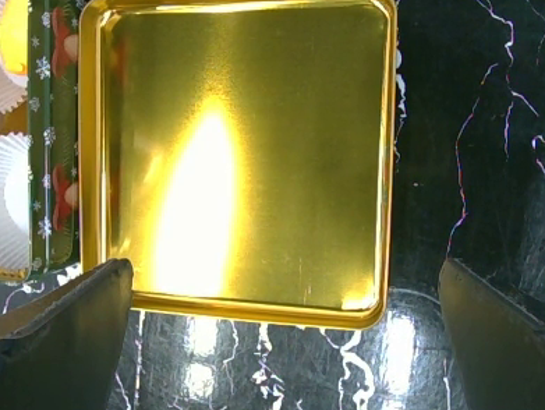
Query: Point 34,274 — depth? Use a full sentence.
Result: In this image, the depth of point 34,274 is roughly 28.6 cm.
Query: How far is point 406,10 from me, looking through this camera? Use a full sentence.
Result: The distance from the camera to point 406,10 is 27.3 cm.
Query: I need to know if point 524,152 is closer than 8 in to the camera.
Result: No.
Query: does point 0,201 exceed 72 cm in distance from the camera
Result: No.
